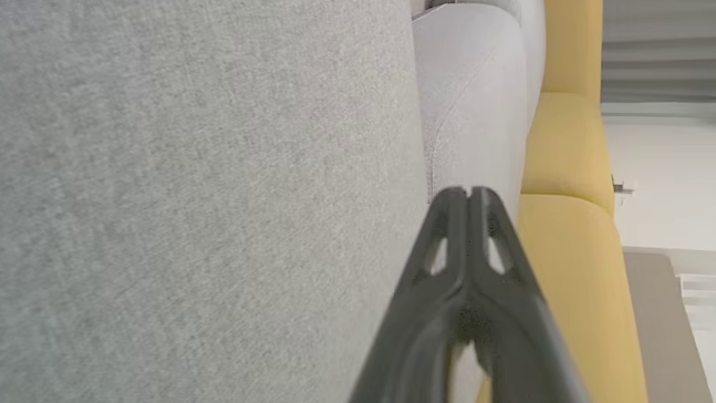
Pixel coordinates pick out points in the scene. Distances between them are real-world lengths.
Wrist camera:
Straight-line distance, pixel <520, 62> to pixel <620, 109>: 2.498 metres.
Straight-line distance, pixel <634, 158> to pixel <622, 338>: 1.831 metres.
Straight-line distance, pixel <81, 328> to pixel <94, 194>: 0.032 metres.
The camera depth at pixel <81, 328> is 0.143 metres.
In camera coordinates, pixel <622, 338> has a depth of 1.122 metres.
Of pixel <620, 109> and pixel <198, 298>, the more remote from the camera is pixel <620, 109>.
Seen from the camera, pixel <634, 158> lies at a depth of 2.641 metres.
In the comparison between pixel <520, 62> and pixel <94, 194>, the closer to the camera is pixel <94, 194>.
